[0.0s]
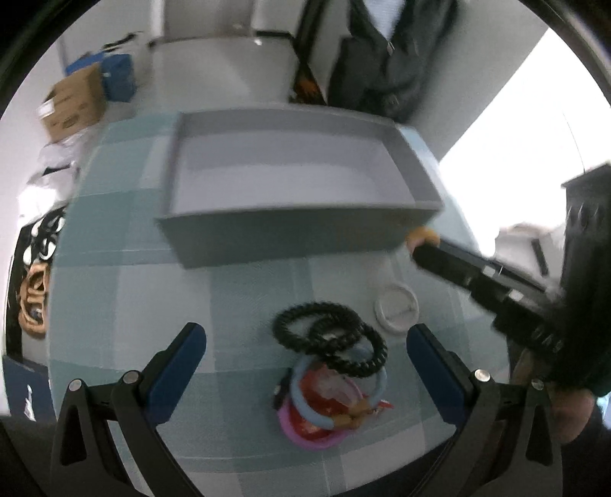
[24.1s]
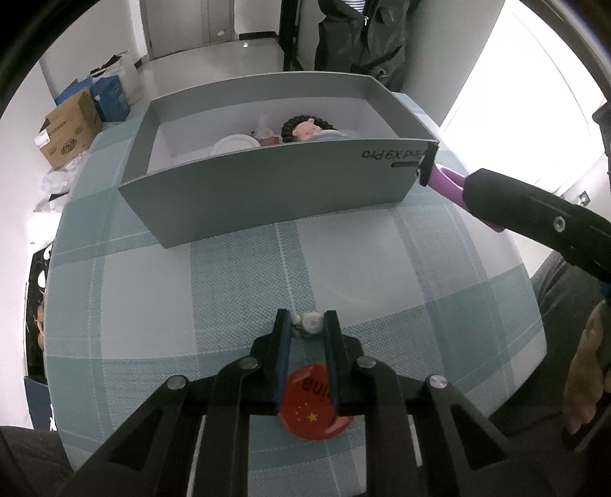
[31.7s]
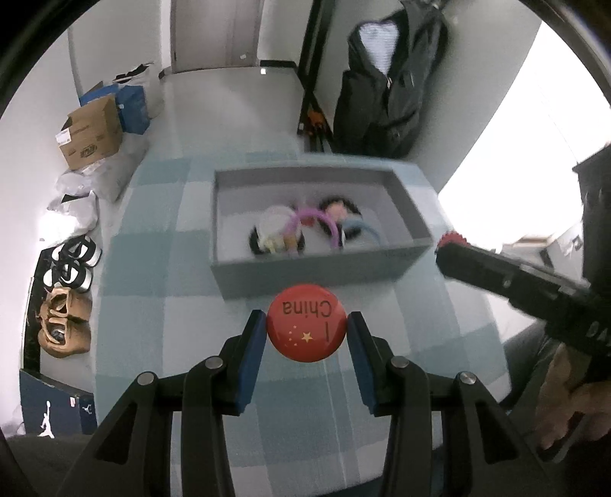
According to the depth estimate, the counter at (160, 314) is 17.1 cm from the camera.
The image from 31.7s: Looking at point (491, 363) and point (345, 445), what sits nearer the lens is point (345, 445).
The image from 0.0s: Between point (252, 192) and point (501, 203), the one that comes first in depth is point (252, 192).
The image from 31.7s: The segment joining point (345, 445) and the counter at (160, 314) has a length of 18.8 cm.
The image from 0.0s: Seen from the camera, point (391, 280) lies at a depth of 19.9 cm.
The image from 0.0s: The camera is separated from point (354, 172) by 23.3 cm.
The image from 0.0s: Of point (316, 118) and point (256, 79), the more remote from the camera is point (256, 79).
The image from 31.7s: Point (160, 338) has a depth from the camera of 16.1 cm.
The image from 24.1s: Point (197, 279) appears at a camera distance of 13.0 cm.
